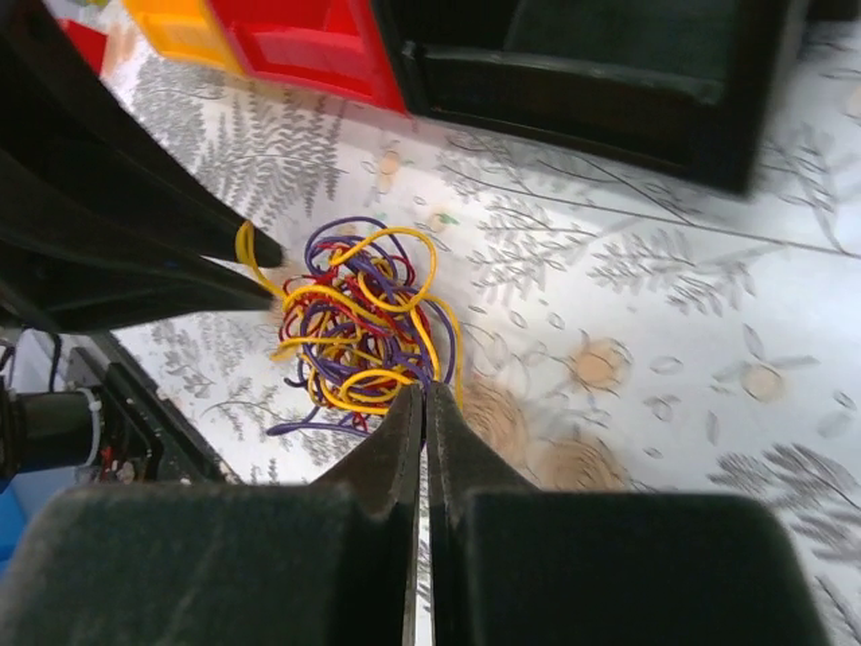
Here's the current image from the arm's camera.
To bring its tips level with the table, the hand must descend 2.2 inches.
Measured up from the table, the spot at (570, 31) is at 0.0 inches.
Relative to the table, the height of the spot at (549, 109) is 1.4 inches.
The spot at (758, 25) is 2.3 inches above the table.
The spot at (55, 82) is 5.0 inches above the table.
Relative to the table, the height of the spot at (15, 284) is 5.0 inches.
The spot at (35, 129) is 5.0 inches above the table.
